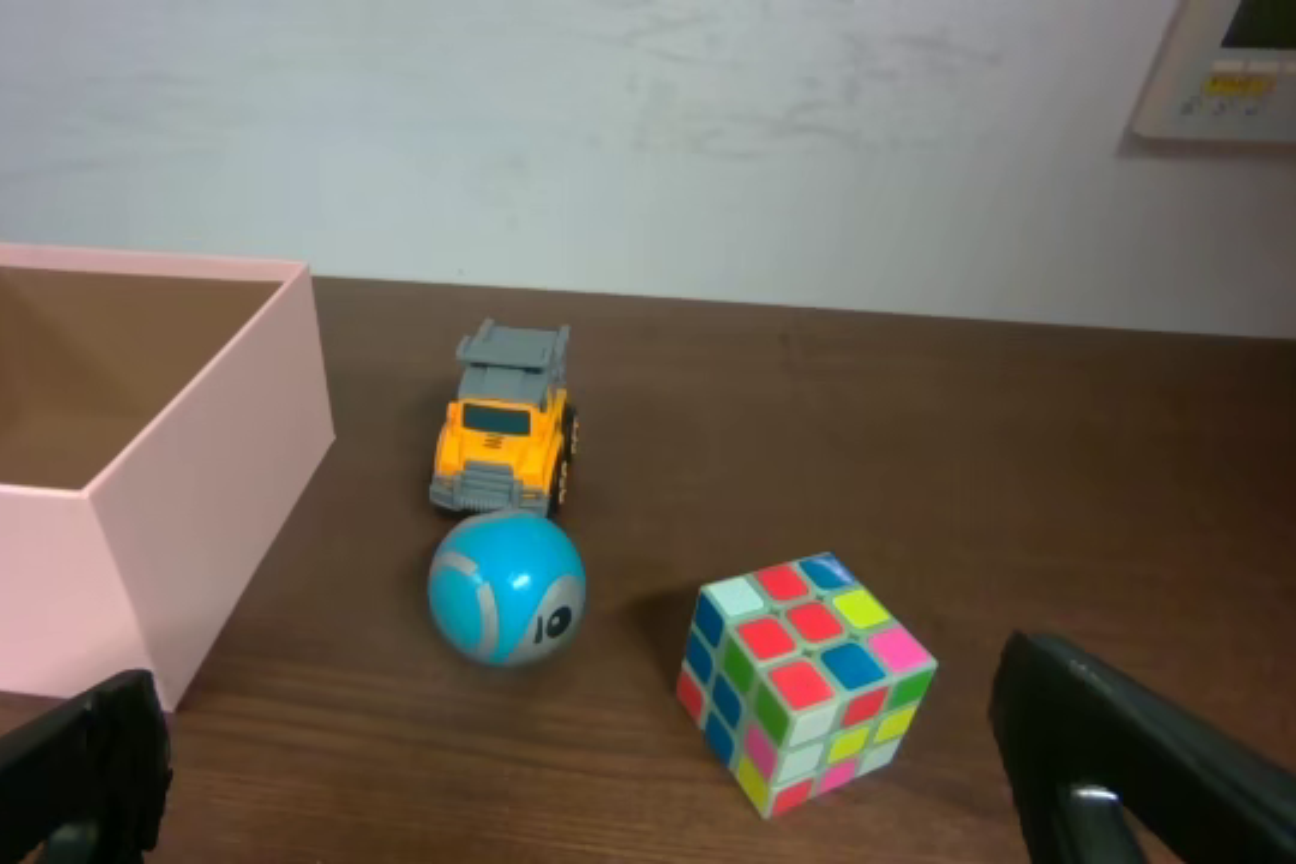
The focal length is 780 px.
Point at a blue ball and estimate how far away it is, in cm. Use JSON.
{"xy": [507, 572], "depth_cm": 27.6}
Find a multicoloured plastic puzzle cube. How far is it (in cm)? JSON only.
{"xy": [805, 670], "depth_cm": 23.9}
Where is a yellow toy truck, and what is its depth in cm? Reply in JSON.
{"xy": [507, 445], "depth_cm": 36.0}
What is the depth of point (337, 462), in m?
0.42
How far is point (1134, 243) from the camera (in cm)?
56.0
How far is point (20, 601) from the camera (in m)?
0.25
